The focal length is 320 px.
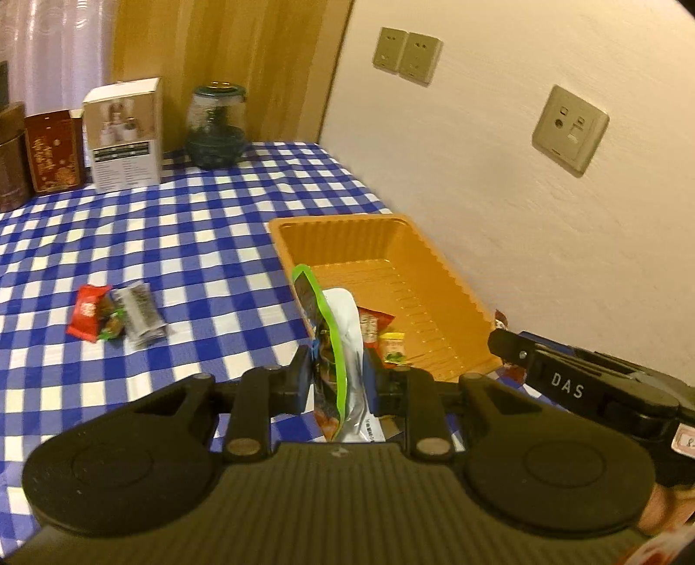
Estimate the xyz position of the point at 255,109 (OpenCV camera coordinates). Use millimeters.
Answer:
(-193, -384, 667)

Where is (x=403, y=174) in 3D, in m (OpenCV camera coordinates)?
(0.123, -0.187, 0.579)

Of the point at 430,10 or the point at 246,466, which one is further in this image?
the point at 430,10

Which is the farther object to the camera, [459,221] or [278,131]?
[278,131]

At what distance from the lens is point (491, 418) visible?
67 mm

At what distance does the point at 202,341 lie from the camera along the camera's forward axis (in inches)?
12.94

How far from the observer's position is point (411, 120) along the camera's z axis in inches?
20.86

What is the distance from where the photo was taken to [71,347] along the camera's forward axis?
0.270m

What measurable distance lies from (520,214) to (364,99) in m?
0.422

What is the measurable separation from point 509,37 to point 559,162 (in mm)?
197

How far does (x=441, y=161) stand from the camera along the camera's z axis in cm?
49.6

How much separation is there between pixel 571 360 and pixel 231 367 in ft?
0.983

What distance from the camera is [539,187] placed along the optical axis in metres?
0.357

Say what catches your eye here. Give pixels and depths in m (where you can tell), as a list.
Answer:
- red tin (54, 150)
- grey packet (141, 313): 0.309 m
- green-edged pouch (335, 348)
- table (183, 235): 0.448 m
- dark glass jar (216, 126)
- white box (124, 135): 0.432 m

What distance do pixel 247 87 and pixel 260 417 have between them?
732mm

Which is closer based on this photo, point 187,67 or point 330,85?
point 187,67

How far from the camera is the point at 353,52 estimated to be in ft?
2.019

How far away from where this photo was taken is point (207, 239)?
453 millimetres
